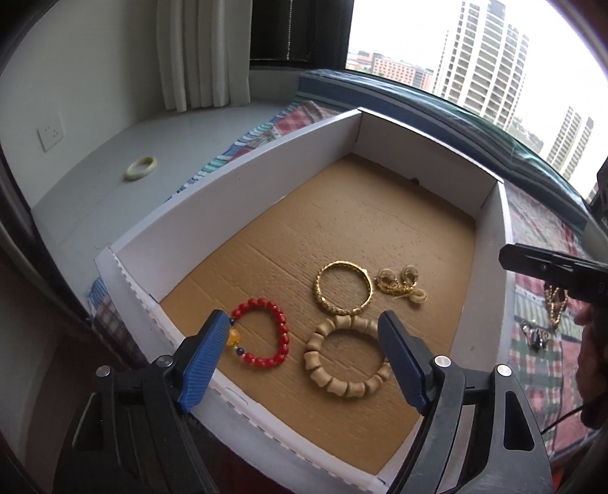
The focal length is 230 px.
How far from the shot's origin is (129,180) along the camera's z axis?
378mm

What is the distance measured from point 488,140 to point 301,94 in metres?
0.587

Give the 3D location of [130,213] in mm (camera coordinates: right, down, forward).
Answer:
(-294, -66, 321)

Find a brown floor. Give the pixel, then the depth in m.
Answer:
(279, 237), 0.289 m

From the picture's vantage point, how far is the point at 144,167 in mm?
398

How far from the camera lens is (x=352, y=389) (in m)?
0.176

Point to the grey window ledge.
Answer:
(95, 182)

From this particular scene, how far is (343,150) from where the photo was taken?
414 millimetres

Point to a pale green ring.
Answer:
(141, 168)

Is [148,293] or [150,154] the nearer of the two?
[148,293]

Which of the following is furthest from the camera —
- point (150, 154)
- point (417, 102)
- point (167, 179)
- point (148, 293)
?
point (417, 102)

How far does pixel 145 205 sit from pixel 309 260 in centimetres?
29.8

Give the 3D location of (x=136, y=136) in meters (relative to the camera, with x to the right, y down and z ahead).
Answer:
(-0.501, -0.349, 0.518)

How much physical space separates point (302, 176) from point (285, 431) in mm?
325

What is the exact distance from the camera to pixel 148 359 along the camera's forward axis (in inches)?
4.03

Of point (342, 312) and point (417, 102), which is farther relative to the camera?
point (417, 102)

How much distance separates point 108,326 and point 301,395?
22.6 cm

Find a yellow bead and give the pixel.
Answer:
(233,337)

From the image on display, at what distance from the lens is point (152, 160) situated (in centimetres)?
40.5

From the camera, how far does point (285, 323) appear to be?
8.66 inches

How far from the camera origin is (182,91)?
1.846ft
